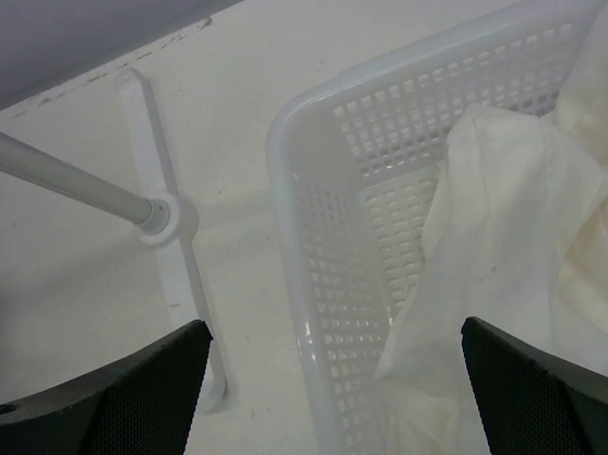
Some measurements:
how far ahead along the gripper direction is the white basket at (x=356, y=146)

203 millimetres

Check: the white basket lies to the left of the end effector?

no

